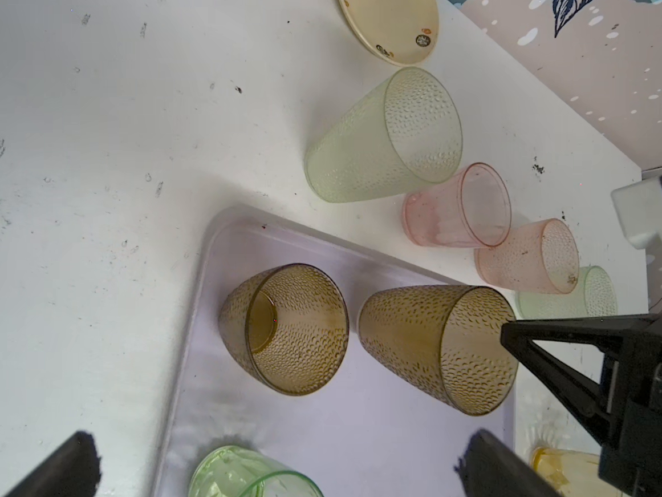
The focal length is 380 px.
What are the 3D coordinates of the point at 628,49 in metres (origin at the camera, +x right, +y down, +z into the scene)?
(0.410, -0.264, 0.592)

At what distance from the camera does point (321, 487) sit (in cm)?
32.2

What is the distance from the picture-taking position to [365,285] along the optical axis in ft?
1.23

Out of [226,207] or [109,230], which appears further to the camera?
[226,207]

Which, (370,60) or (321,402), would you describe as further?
(370,60)

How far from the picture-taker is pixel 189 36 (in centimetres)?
29.4

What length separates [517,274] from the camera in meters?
0.44

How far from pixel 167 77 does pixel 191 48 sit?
0.114 ft

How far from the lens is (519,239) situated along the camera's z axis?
436 mm

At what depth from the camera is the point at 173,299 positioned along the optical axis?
10.52 inches

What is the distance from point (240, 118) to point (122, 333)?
0.602ft

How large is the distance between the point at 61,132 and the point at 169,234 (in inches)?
3.77

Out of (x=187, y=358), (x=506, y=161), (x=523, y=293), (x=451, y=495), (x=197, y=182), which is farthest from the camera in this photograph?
(x=506, y=161)

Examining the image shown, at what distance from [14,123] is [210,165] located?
0.13 meters

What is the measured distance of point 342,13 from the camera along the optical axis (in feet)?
1.31

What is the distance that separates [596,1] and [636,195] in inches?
17.92

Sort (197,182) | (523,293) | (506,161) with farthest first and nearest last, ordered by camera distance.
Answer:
(506,161), (523,293), (197,182)

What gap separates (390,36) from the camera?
43.5cm

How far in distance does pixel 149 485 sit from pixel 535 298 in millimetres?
447

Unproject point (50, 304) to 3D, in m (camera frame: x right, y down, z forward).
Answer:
(-0.177, 0.033, 0.221)

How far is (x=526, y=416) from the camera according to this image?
19.83 inches

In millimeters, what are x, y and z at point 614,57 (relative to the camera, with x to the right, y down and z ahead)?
(400, -259, 604)

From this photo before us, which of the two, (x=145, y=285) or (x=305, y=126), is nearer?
(x=145, y=285)
